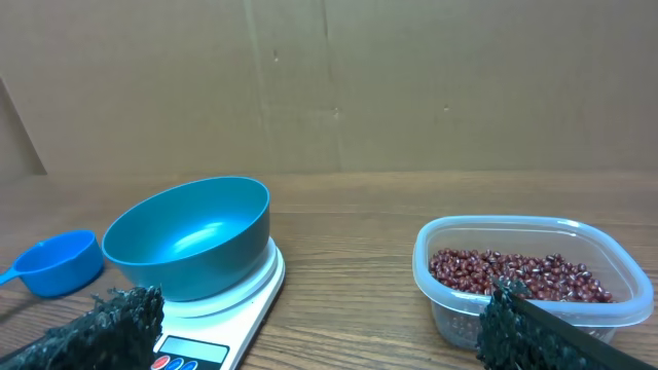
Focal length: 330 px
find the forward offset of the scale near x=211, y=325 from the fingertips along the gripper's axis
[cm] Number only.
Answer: 15.3
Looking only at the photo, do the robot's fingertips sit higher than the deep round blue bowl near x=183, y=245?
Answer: no
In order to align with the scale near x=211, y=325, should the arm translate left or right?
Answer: left
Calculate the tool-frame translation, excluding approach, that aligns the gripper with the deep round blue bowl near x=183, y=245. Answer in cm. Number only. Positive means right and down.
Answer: (-17.4, 16.3)
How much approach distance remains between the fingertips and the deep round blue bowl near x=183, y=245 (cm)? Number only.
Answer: 26.1
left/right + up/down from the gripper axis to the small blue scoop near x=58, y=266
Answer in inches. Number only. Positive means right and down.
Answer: (-12.5, 7.0)
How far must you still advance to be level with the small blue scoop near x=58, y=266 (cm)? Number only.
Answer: 23.8
